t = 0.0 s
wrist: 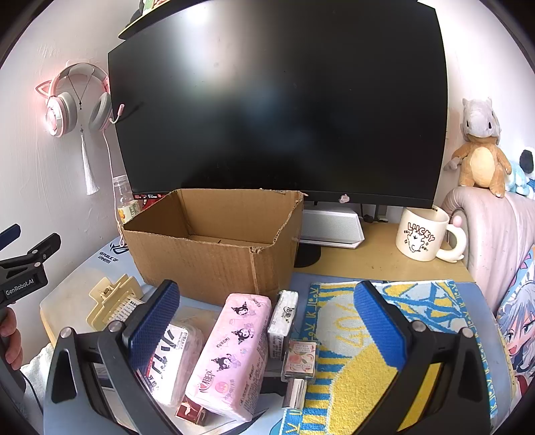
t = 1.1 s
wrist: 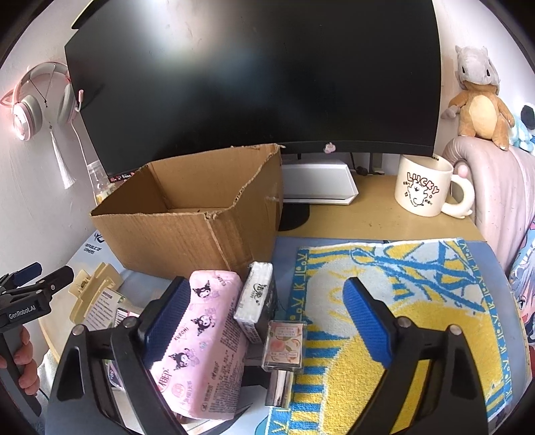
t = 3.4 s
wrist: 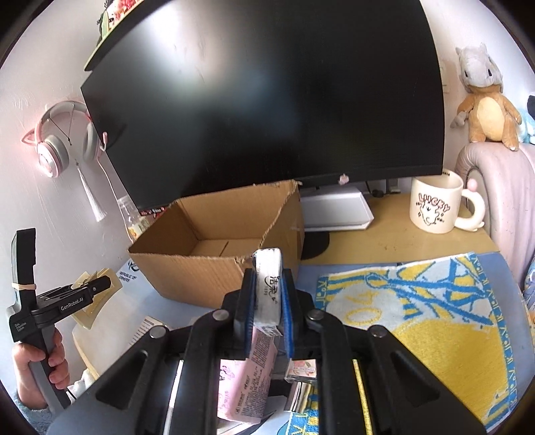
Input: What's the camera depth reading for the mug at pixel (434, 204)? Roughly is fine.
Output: 0.23 meters
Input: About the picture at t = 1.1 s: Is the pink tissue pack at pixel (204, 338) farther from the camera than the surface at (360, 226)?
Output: no
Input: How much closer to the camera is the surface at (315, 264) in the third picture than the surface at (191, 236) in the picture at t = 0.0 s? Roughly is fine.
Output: 0.11 meters
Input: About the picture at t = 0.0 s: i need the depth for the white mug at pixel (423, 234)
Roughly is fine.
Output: 0.27 meters
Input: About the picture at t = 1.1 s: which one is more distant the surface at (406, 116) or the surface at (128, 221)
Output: the surface at (406, 116)
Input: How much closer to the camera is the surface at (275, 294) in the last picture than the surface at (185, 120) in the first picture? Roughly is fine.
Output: 0.19 meters
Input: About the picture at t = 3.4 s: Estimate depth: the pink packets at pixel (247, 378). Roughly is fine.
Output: 0.12 meters
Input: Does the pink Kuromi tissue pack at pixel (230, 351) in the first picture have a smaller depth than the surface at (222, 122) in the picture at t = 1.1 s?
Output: yes
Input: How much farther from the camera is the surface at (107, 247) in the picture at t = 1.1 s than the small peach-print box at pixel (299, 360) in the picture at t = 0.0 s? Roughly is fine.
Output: 0.16 meters
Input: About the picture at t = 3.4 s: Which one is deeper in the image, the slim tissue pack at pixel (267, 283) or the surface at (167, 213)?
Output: the surface at (167, 213)
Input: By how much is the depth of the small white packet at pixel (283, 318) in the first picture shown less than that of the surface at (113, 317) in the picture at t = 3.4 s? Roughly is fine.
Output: 0.13 meters
